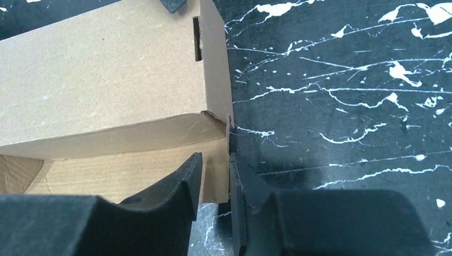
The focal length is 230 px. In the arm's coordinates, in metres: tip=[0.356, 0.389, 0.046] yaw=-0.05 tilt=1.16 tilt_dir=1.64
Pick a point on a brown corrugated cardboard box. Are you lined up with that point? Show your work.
Brown corrugated cardboard box: at (115, 106)
Where the gripper would land, going straight down: (220, 160)
Gap right in the picture ~ -0.052 m
Gap up in the picture ~ 0.028 m
Picture right, in the arm's axes = (cos(yaw), sin(yaw)) = (cos(-0.05), sin(-0.05)) = (0.999, -0.050)
Picture up, in the arm's axes = (-sin(yaw), cos(yaw)) = (0.050, 0.999)
Move = gap right * picture right + gap up * picture up = -0.052 * (0.999, -0.050) + 0.028 * (0.050, 0.999) = (-0.051, 0.031) m
Target = tip + move = (0.356, 0.389) + (-0.051, 0.031) = (0.305, 0.420) m
Length of the move = sqrt((-0.051)**2 + 0.031**2) = 0.060 m
Lined up (within 0.02 m)? 0.060 >= 0.02, so no
